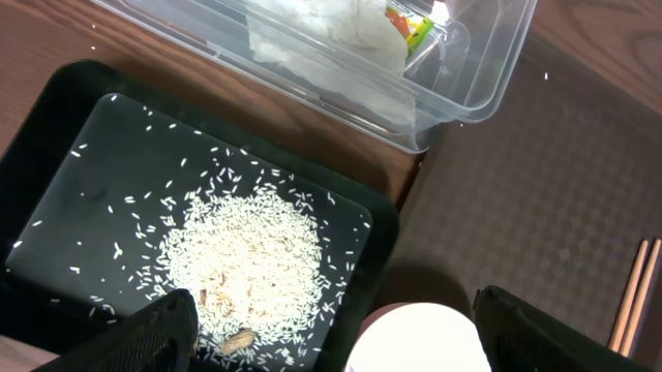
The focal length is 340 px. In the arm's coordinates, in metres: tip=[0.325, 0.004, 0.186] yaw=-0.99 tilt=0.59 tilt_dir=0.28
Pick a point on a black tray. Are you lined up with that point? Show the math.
Black tray: at (90, 98)
Spot straight below the gripper: (286, 250)
Offset right in the image ~ -0.158 m
Offset up in the image ~ 0.118 m
Image right, in the arm's axes = (cos(yaw), sin(yaw)) = (cos(-0.99), sin(-0.99)) = (0.549, -0.836)
Image up, in the arm's axes = (-sin(yaw), cos(yaw)) = (0.836, 0.549)
Move = offset right * image right + offset up * image up = -0.158 * (0.549, -0.836) + 0.118 * (0.836, 0.549) = (0.012, 0.197) m
New position = tip + move = (0.325, 0.004) + (0.012, 0.197) = (0.337, 0.201) m
Distance to move = sqrt(0.012**2 + 0.197**2) = 0.197 m
Lined up (within 0.02 m)? 0.197 >= 0.02, so no
